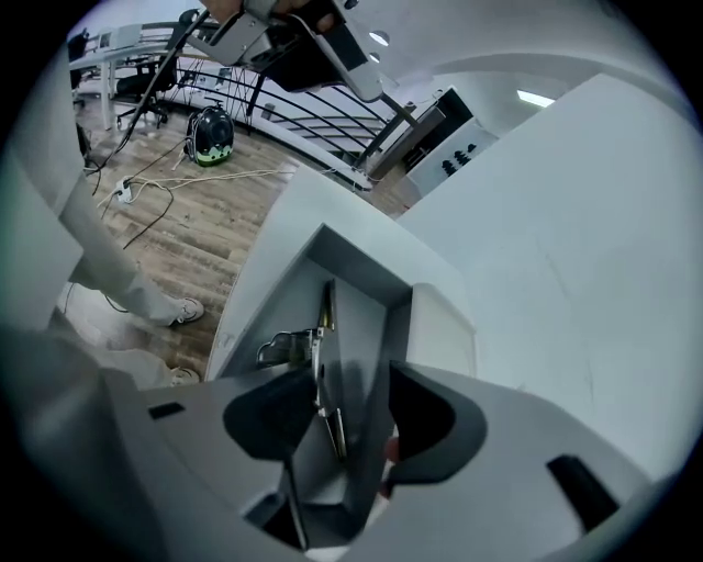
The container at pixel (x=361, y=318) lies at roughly 193 mm from the camera.
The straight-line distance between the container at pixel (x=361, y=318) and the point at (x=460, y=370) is 136 mm.
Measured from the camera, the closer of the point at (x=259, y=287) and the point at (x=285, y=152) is the point at (x=259, y=287).
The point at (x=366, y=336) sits 186 mm from the camera.
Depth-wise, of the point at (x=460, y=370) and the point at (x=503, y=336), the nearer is the point at (x=460, y=370).
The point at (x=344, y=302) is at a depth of 189 mm.
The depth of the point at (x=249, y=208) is 991 mm.
